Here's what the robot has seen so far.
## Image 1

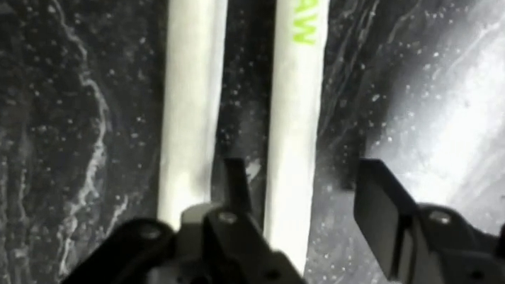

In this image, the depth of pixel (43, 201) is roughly eighteen centimetres.
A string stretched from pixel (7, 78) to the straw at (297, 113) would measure nine centimetres.
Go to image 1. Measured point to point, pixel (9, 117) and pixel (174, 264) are nine centimetres apart.
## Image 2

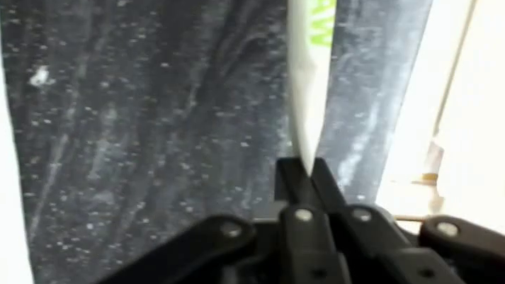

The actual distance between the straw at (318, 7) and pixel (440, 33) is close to ten centimetres.
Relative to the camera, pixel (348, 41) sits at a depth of twenty-two centimetres.
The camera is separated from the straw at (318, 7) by fifteen centimetres.
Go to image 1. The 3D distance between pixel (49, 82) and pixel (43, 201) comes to five centimetres.
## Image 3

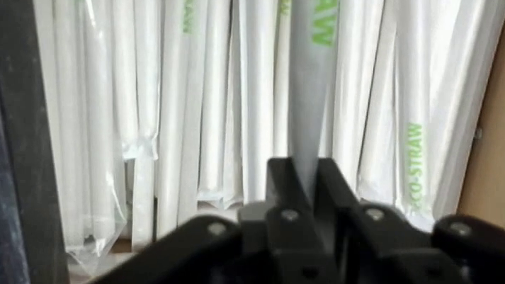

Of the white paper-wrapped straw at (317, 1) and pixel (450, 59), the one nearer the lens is the white paper-wrapped straw at (317, 1).
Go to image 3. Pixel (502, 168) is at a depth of twenty-eight centimetres.
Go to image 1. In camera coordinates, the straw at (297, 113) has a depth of sixteen centimetres.
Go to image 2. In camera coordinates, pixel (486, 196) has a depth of twenty-six centimetres.
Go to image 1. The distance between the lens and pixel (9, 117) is seventeen centimetres.
